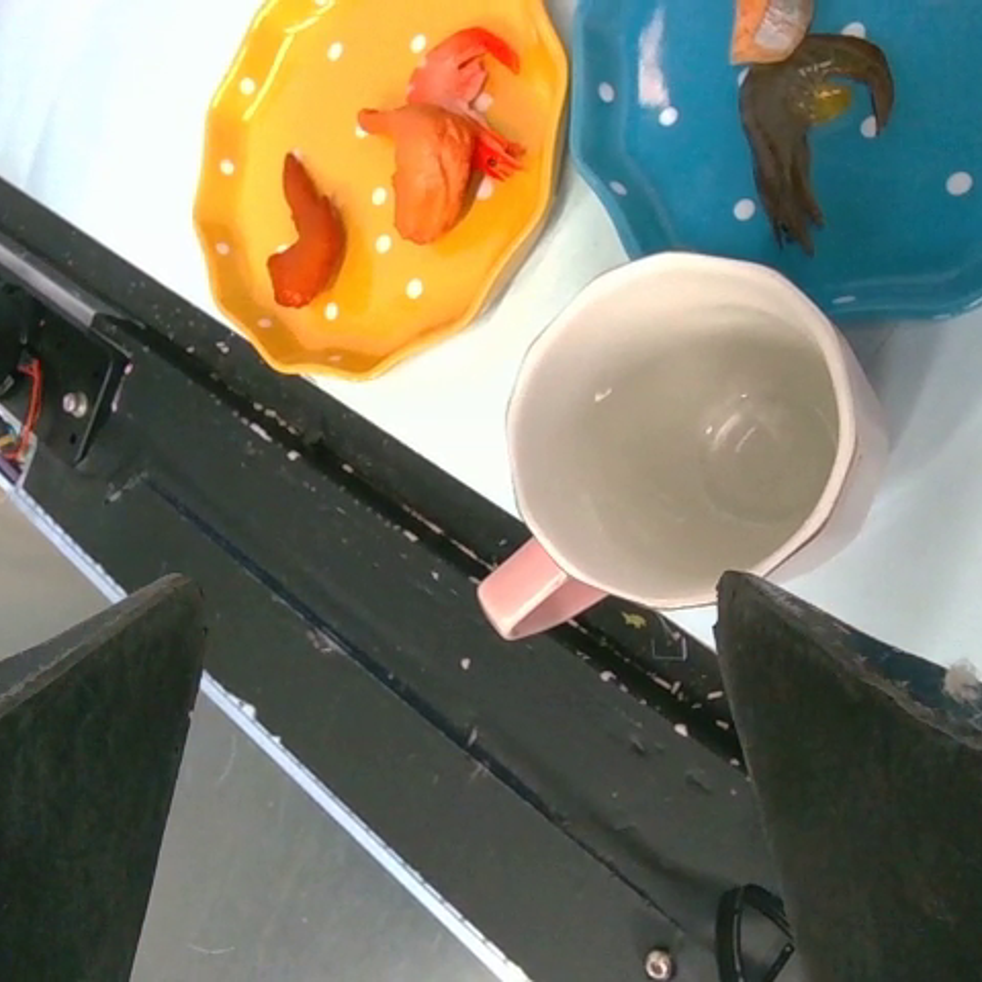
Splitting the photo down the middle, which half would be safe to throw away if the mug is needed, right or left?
left

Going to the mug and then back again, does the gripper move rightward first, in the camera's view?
yes

